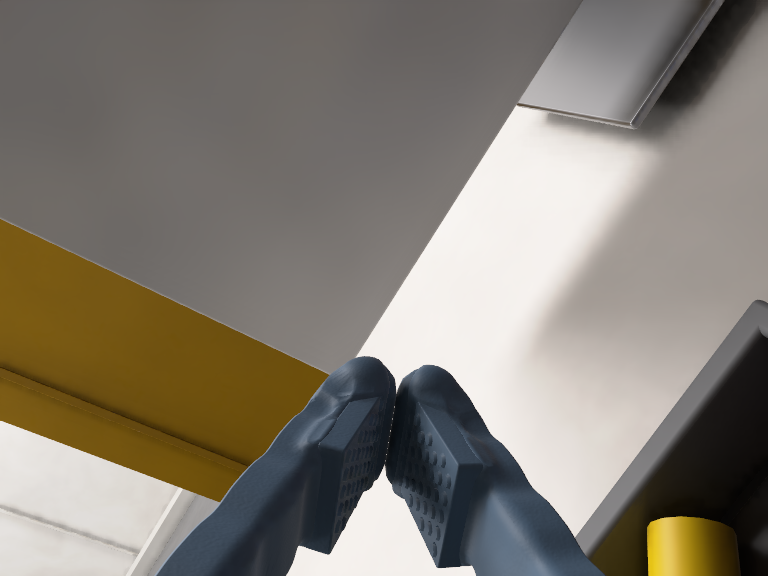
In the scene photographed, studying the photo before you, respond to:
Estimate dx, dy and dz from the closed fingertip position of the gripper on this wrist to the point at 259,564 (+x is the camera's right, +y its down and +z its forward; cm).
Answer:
(-2.2, 1.3, -6.4)

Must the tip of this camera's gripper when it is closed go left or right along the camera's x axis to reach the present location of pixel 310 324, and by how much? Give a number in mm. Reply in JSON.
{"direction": "left", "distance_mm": 42}

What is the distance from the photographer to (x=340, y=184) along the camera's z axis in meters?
0.340

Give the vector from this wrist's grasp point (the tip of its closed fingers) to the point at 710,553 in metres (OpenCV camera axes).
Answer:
(0.080, 0.033, -0.007)

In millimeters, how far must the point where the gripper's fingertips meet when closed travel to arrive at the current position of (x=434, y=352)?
237

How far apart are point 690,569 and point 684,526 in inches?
0.42

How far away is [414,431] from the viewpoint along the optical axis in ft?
0.507

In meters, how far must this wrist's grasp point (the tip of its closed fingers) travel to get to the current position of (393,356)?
0.285

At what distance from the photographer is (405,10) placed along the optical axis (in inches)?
12.54

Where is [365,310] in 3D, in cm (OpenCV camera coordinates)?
(-1.0, 1.2, 36.6)

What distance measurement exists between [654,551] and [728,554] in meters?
0.017

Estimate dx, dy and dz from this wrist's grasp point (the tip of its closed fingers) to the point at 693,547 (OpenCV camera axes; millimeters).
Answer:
(76, 32, -6)

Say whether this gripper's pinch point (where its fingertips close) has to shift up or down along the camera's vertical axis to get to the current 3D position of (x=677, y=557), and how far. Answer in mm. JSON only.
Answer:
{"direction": "down", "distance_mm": 35}

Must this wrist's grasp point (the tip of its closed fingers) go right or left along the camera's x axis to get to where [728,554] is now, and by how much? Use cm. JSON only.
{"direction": "right", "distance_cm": 8.5}

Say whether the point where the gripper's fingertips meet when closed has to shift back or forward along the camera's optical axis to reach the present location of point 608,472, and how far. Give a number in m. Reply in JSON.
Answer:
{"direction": "forward", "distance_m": 0.071}

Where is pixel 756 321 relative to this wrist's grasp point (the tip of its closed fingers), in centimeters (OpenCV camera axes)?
(9.6, -2.4, 0.0)

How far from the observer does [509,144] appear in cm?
45.7

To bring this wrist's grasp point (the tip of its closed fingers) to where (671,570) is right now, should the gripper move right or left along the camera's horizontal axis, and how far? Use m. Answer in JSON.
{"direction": "right", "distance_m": 0.071}

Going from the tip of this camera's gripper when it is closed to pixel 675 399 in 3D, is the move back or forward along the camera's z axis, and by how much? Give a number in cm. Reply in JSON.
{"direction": "forward", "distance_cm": 6.0}

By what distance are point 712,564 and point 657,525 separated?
16mm
